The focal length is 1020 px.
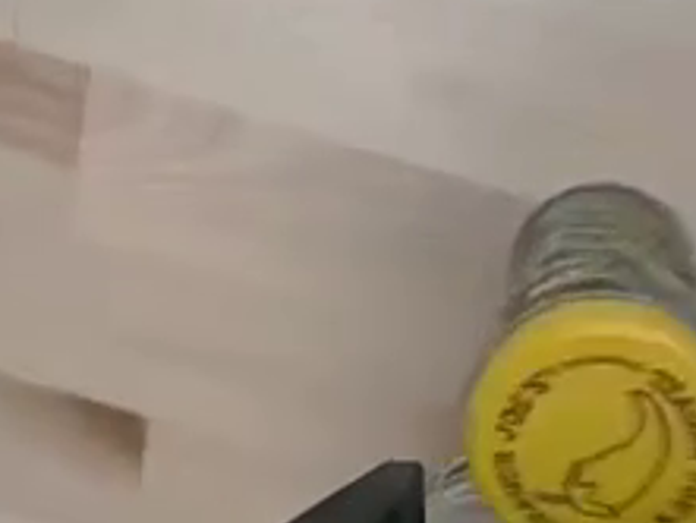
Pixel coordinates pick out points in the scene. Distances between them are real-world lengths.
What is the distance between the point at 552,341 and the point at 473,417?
0.064 ft

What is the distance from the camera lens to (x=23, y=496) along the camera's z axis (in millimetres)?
329

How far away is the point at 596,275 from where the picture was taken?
190mm

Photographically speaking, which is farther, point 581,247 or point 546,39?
point 546,39

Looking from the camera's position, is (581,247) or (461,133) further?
(461,133)

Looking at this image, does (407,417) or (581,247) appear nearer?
(581,247)

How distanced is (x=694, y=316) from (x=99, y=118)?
173 mm

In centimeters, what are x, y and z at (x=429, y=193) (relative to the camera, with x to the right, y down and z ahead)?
(2.3, -1.8, 27.3)

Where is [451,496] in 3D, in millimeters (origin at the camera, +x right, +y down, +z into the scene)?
(26, 59, 253)

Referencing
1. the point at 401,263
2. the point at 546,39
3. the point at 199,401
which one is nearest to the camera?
the point at 546,39

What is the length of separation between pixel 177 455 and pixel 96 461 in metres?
0.025

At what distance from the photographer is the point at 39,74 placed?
0.950 ft

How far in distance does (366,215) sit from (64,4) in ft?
0.305

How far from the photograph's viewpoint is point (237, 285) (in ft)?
0.962

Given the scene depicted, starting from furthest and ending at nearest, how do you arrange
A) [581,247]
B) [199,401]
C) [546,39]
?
[199,401] > [546,39] > [581,247]

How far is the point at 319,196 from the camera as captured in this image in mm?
281

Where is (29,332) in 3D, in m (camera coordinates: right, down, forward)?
(-0.088, 0.021, 0.312)

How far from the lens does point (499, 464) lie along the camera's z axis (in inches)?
6.83

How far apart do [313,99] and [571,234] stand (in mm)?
81

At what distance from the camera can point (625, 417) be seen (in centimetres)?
16.5

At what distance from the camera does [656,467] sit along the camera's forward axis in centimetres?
16.7

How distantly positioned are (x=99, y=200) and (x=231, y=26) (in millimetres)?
61

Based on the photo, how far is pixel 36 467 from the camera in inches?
12.79
